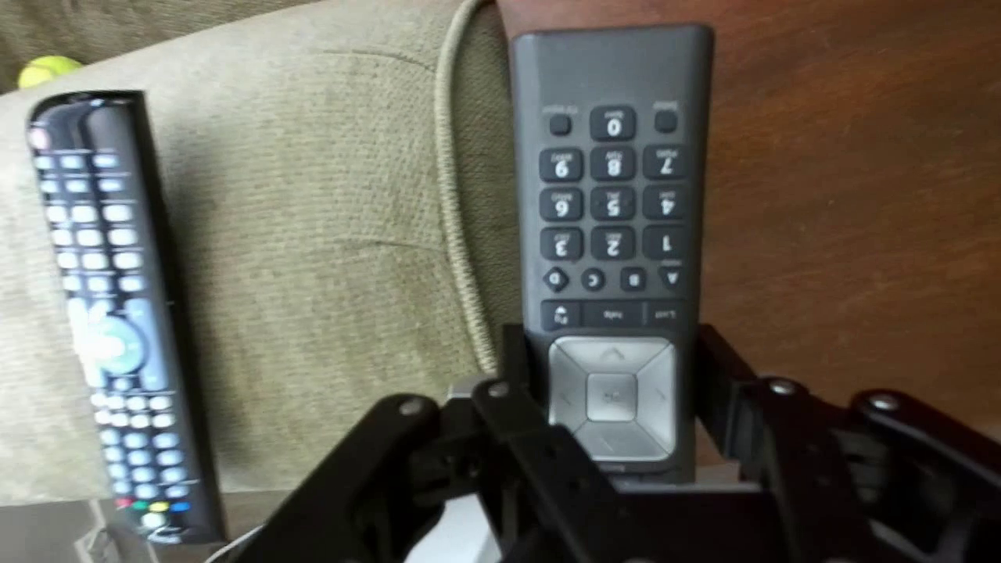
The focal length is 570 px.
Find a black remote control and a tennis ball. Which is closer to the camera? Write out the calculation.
Black remote control: at (610, 83), depth ≈ 14.2 cm
Tennis ball: at (40, 67), depth ≈ 53.4 cm
Depths: 14.2 < 53.4
Closer: black remote control
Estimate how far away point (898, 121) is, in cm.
30.2
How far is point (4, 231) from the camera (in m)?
0.274
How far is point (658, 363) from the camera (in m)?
0.150
